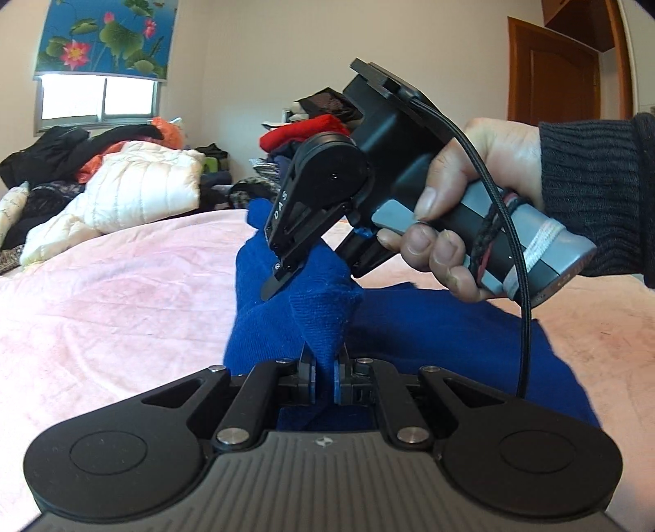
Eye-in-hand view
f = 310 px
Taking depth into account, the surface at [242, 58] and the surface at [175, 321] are 2688 millimetres apart.
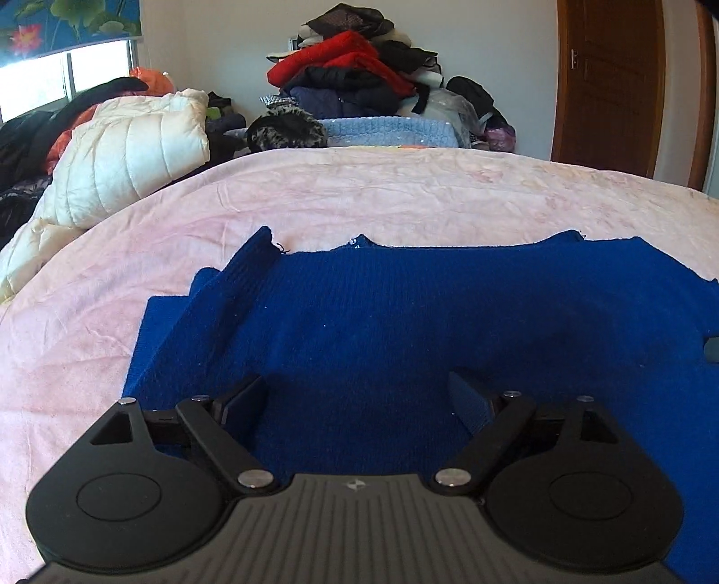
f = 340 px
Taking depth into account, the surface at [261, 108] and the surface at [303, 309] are 2379 millimetres apart.
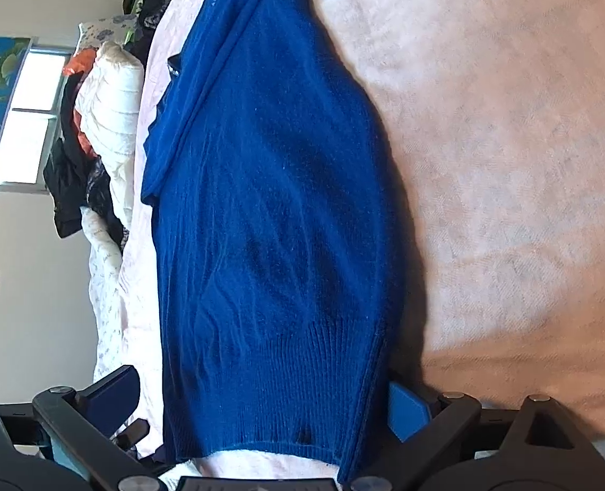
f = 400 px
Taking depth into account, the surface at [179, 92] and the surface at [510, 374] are 465 millimetres apart.
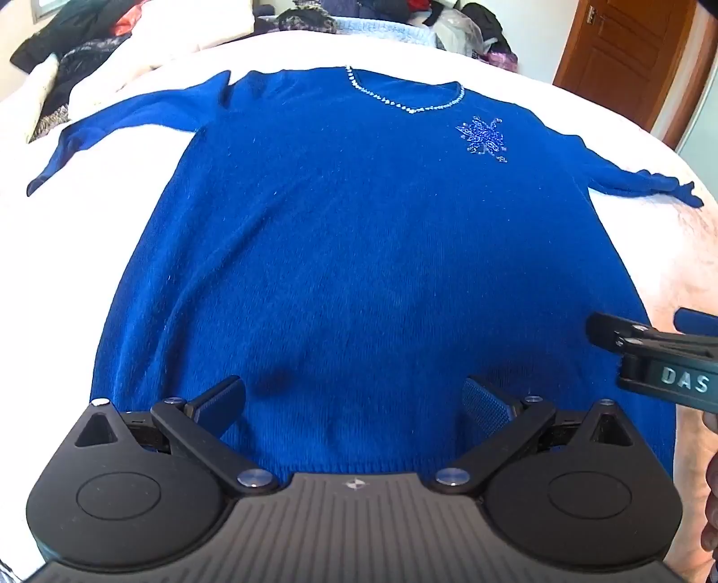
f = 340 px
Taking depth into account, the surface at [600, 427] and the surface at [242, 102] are 431 millimetres apart.
